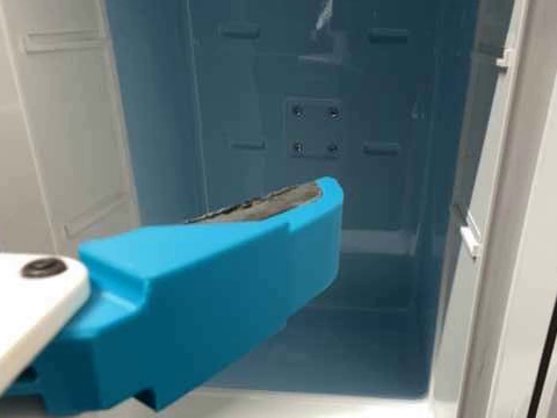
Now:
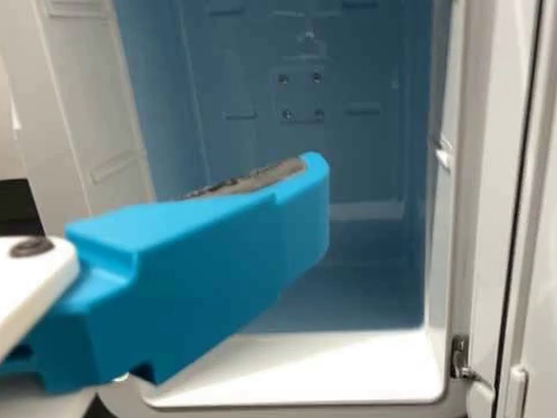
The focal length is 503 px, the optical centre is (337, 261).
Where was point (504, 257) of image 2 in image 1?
[531, 371]
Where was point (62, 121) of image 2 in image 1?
[34, 171]
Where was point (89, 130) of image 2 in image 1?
[67, 178]
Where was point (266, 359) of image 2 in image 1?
out of view
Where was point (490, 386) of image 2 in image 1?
out of view
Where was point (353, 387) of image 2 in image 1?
out of view
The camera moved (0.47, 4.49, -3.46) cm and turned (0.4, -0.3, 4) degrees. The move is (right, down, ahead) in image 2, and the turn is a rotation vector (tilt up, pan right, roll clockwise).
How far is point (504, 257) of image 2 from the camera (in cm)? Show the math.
Same point in image 1: (531, 371)
Lens distortion: small
Corrected for the turn = (531, 371) rotated by (-0.4, 0.3, -4) degrees = (542, 361)
Disparity in y = 361 − 257 = 104 px
Pixels from centre = 361 − 261 = 100 px
Depth = (focal length × move down − pixels from centre × move ahead) / disparity = (503 × 4.49 − 100 × (-3.46)) / 104 = (2258.47 − (-346)) / 104 = 2604.47 / 104 = 25.0 cm
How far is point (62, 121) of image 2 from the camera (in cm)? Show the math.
Same point in image 1: (34, 171)
Lens distortion: small
Corrected for the turn = (34, 171) rotated by (-0.4, 0.3, -4) degrees = (33, 196)
Disparity in y = 196 − 121 = 75 px
Pixels from centre = 196 − 261 = -65 px
Depth = (focal length × move down − pixels from centre × move ahead) / disparity = (503 × 4.49 − (-65) × (-3.46)) / 75 = (2258.47 − 224.9) / 75 = 2033.57 / 75 = 27.1 cm
